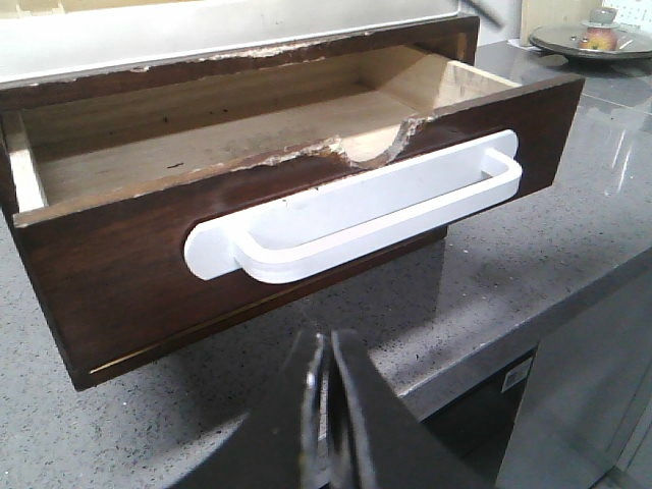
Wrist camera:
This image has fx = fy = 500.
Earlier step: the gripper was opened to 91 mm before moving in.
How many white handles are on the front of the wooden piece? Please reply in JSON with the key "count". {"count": 1}
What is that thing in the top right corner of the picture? It's a round, dark, shiny object like a pan lid, with a knob on top.
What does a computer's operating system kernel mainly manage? Hardware resources and running processes
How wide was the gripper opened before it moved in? It was opened to 91 mm.
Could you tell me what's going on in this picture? An open, empty wooden drawer with a white handle and a chipped top edge sits on a speckled grey surface, with a round dark object in the background.
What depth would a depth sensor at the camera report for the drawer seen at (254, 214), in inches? Around 9.0 inches.
